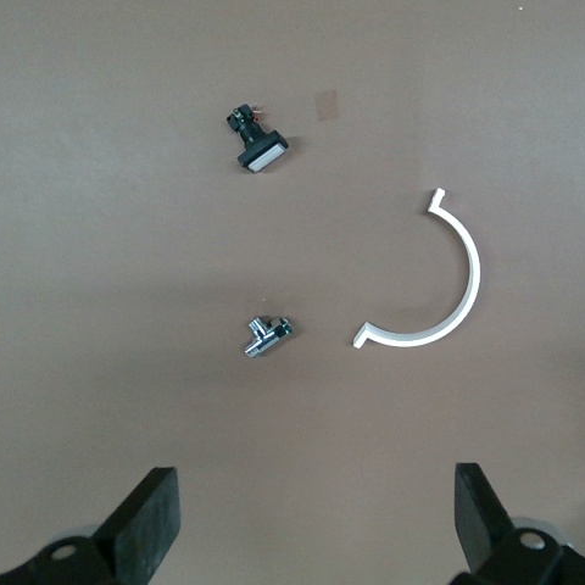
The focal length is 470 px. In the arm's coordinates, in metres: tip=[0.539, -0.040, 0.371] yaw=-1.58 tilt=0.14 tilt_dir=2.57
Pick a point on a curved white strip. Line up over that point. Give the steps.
Curved white strip: pixel (371, 332)
Going straight down, the gripper lands at: (364, 283)
Error right in the picture ≈ 0.007 m
Error up in the picture ≈ -0.053 m
Picture right, in the arm's axes = (cos(yaw), sin(yaw)) = (cos(-1.58), sin(-1.58)) = (-0.009, -1.000)
Picture up, in the arm's axes = (-sin(yaw), cos(yaw)) = (1.000, -0.009)
Move = error right × picture right + error up × picture up = 0.007 × (-0.009, -1.000) + (-0.053) × (1.000, -0.009) = (-0.053, -0.007) m
Goal = tip + move = (0.539, -0.040) + (-0.053, -0.007) = (0.486, -0.047) m
Distance to move = √((-0.053)² + (-0.007)²) = 0.053 m
Lined up before the move (within 0.02 m)? 0.053 ≥ 0.02, so no
